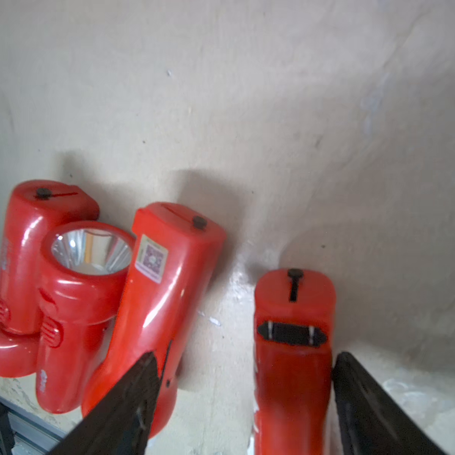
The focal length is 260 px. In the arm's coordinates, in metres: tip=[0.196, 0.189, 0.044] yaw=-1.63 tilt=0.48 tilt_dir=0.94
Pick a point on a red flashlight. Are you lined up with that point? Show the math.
Red flashlight: pixel (294, 292)
Where the gripper would land: (248, 369)
Error right in the picture: about 0.013 m
Error up in the picture: about 0.026 m
Picture right, in the arm's axes = (cos(yaw), sin(yaw)) = (cos(-1.63), sin(-1.63)) = (-0.059, -0.998)
Picture up, in the arm's axes = (-sin(yaw), cos(yaw)) = (0.998, -0.059)
Move = error right * picture right + error up * picture up = 0.013 * (-0.059, -0.998) + 0.026 * (0.998, -0.059) = (0.025, -0.015) m
Goal = tip + move = (0.196, 0.189) + (0.025, -0.015) = (0.221, 0.174) m
Distance to move = sqrt(0.025^2 + (-0.015)^2) = 0.029 m
Lined up (within 0.02 m)? 0.029 >= 0.02, so no
